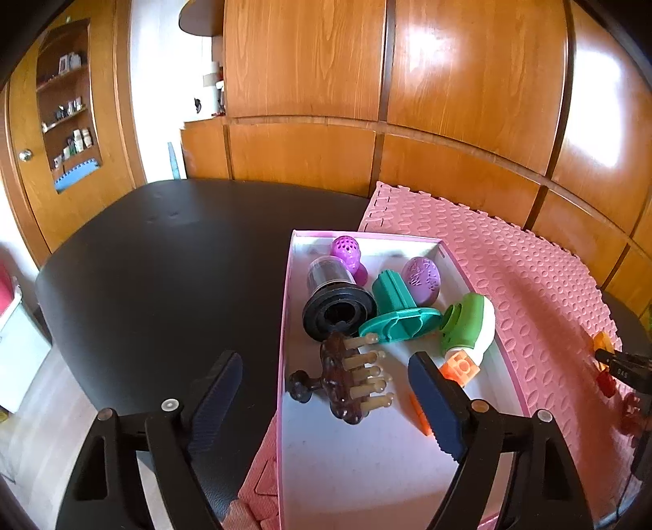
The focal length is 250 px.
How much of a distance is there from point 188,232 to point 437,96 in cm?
53.5

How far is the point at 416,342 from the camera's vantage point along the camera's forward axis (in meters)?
0.215

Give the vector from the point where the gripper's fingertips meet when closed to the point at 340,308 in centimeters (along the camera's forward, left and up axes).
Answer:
(6.5, -1.3, 1.6)

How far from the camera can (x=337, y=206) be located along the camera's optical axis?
1.530 feet

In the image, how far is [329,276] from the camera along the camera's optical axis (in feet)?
0.680

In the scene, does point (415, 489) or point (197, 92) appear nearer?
point (415, 489)

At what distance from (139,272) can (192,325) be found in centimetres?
17.5

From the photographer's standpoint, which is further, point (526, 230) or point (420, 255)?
point (526, 230)

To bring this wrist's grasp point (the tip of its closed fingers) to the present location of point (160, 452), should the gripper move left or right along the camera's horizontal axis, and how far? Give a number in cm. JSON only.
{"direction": "left", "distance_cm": 4.5}

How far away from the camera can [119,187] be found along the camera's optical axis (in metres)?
1.209

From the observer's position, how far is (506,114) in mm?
303

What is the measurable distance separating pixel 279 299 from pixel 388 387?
0.522ft

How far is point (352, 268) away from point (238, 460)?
0.672ft

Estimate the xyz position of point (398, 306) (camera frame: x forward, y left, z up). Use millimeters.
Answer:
(200, -61, -19)

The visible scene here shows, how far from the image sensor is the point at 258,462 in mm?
140

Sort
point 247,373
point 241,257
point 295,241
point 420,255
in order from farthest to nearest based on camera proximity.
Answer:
point 241,257
point 420,255
point 295,241
point 247,373

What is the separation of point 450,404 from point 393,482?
10.9 centimetres

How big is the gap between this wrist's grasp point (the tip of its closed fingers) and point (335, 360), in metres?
0.015

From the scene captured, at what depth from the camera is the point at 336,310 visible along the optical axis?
197 millimetres

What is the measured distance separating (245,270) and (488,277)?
0.337 meters

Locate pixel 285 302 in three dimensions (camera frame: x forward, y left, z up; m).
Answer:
(0.203, 0.032, -0.015)

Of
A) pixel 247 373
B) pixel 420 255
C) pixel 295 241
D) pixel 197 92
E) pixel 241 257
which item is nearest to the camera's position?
pixel 247 373

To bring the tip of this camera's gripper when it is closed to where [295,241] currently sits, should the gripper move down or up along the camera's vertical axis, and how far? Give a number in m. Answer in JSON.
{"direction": "up", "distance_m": 0.083}

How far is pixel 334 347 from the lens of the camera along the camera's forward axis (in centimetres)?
14.6

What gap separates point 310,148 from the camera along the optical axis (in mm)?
506

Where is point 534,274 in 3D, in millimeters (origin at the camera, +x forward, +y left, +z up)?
(315, -356, 16)
